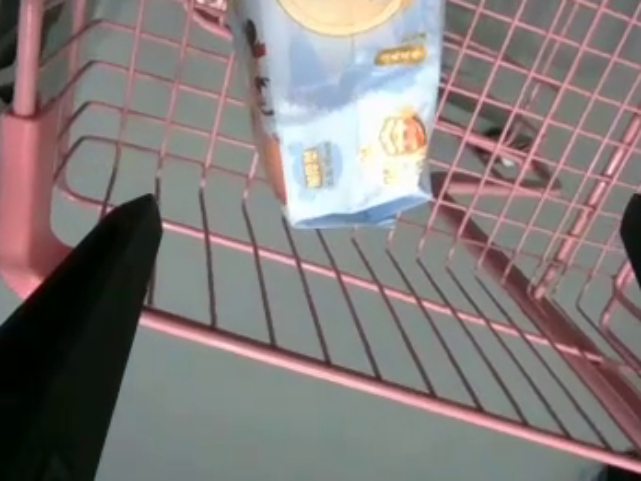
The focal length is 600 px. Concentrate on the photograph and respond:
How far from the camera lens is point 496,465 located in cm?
143.9

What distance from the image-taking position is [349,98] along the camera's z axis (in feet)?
0.765

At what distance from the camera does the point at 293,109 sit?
233 mm

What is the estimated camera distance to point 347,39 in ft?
0.725

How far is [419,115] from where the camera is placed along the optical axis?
0.798ft

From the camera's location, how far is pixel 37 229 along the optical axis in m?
0.246

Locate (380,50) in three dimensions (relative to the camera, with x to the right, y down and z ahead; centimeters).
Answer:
(2.3, -7.2, 22.4)

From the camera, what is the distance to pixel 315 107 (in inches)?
9.21

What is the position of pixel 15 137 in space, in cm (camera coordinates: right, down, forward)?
(-11.2, -3.8, 22.2)

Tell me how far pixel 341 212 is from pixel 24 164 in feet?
0.420

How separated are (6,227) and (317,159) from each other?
0.414 ft

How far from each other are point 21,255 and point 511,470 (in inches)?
57.54

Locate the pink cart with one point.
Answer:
(304, 345)

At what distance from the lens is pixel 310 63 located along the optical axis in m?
0.225
